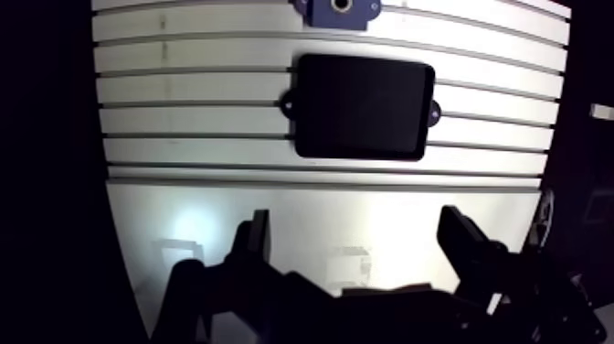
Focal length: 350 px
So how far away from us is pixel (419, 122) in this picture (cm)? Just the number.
50.5
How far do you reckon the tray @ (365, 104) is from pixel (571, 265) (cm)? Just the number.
249.3
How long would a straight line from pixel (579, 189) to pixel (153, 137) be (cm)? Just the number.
231.8
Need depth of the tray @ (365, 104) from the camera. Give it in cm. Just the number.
49.5
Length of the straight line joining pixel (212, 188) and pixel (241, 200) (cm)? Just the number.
5.1
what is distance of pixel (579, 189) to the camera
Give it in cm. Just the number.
165.9
